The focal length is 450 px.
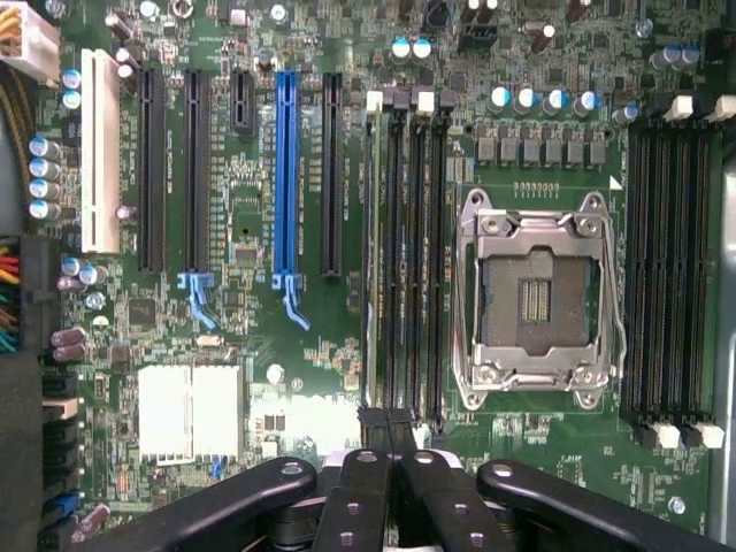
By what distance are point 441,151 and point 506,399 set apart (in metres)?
0.122

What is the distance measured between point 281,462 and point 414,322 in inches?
4.72

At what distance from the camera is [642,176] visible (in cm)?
21.3

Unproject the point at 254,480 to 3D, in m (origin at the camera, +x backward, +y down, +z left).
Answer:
(-0.094, 0.042, 0.023)

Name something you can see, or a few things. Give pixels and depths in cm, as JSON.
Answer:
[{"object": "ram", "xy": [370, 254], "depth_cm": 21.1}, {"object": "empty processor socket", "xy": [535, 299], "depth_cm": 21.3}]

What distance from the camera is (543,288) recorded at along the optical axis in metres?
0.213

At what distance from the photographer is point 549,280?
0.212 metres

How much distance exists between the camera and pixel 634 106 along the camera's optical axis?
8.16 inches

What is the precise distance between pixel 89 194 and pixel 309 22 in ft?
0.413

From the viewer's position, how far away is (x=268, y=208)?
0.210m

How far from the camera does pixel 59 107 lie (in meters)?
0.205

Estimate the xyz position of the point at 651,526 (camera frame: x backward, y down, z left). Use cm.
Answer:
(-8.1, 4.4, -5.1)

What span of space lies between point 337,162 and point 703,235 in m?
0.178

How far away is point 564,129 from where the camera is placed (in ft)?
0.697

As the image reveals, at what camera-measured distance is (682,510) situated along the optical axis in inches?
8.74
